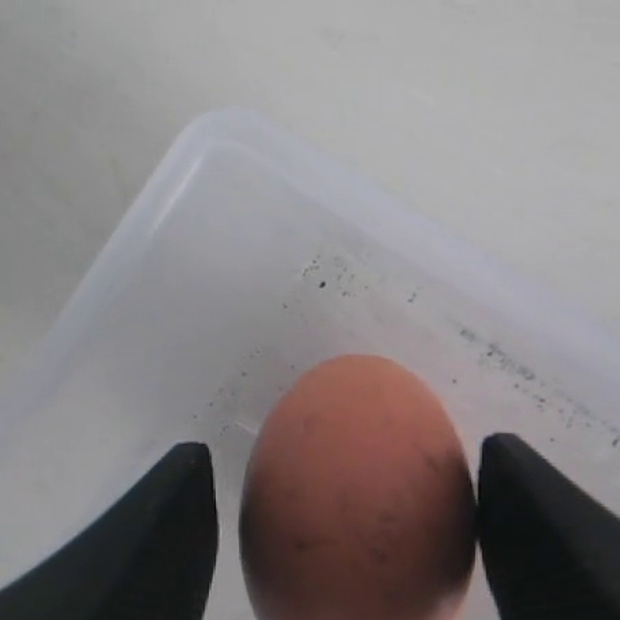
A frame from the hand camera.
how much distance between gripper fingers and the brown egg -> Right now, the brown egg is 16 mm from the gripper tips.
